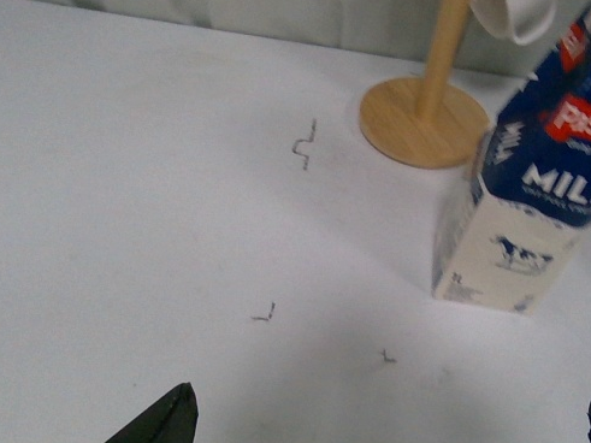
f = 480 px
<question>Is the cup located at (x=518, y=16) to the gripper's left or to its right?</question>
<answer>right</answer>
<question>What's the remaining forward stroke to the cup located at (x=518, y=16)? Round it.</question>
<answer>roughly 34 centimetres</answer>
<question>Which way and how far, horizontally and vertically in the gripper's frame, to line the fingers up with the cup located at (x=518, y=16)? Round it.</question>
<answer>right: 13 centimetres, up: 7 centimetres</answer>
